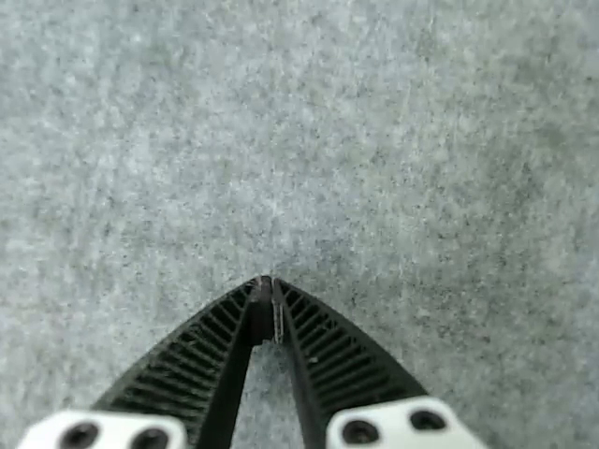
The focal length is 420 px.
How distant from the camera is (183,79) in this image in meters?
0.139

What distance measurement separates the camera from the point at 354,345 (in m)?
0.095

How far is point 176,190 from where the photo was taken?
0.456 ft

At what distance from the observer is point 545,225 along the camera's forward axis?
128 millimetres

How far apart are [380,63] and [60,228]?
11.7 cm

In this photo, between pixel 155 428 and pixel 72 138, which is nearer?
pixel 155 428

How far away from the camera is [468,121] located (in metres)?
0.130

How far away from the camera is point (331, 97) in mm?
134

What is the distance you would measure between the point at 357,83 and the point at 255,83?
3.2 cm

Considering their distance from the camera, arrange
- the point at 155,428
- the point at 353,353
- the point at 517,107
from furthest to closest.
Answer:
1. the point at 517,107
2. the point at 353,353
3. the point at 155,428

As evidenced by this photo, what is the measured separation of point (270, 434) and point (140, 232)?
3.03 inches

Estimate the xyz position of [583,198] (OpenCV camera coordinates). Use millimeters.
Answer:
(88, -6, 127)

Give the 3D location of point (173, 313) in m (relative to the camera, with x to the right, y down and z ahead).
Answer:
(-0.037, 0.030, 0.138)

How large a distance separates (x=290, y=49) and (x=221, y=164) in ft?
0.140

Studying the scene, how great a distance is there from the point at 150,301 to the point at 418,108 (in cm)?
10.5

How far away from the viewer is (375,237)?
133 mm

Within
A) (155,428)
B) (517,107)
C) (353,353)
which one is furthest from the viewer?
(517,107)

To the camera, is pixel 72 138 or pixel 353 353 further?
pixel 72 138

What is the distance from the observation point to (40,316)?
14.3 cm

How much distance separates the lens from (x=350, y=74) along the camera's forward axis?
134mm

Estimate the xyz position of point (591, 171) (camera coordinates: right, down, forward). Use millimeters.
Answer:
(90, -14, 127)

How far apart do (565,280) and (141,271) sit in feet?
0.429

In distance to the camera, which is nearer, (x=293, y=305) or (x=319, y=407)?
(x=319, y=407)
